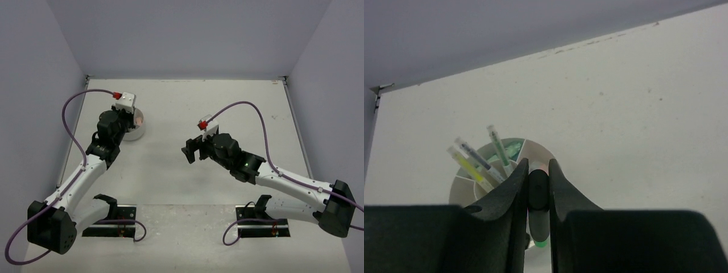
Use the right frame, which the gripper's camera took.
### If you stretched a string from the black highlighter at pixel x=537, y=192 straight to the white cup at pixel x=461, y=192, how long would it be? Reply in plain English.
~22.0 centimetres

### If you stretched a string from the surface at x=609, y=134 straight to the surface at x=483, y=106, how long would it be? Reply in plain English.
~25.6 centimetres

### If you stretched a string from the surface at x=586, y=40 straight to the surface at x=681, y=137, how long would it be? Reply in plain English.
~29.9 centimetres

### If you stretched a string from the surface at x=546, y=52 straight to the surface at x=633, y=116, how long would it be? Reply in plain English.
~24.7 centimetres

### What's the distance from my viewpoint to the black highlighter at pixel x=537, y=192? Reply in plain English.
12.2 centimetres, roughly.

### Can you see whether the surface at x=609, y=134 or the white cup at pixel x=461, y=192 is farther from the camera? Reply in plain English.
The surface at x=609, y=134 is the farther one.

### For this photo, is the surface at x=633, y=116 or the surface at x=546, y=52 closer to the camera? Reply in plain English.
The surface at x=633, y=116 is closest.

